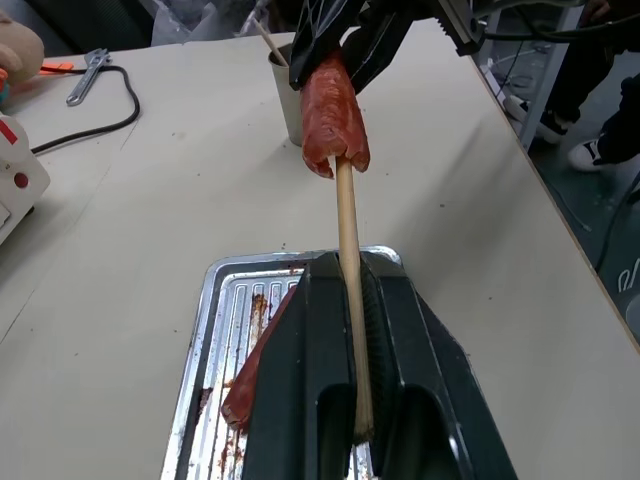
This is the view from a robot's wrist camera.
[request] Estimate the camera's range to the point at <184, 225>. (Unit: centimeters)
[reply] 32.9 cm
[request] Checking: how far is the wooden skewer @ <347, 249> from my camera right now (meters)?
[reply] 0.089 m
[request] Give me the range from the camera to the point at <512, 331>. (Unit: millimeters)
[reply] 234 mm
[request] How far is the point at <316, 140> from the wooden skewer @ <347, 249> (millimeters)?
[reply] 43 mm
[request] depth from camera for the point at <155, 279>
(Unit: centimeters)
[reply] 28.9 cm
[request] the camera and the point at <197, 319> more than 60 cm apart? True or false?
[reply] false
